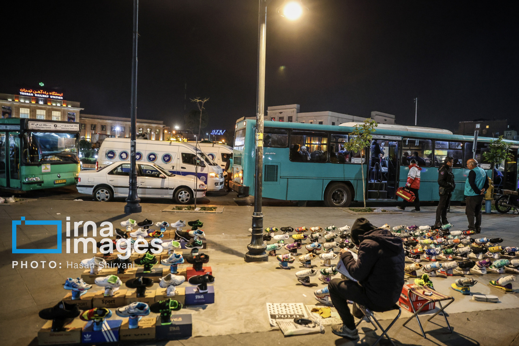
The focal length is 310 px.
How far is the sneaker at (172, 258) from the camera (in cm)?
485.9
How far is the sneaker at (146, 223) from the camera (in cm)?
687.9
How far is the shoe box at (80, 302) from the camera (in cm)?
374.6
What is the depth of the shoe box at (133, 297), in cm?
384.0
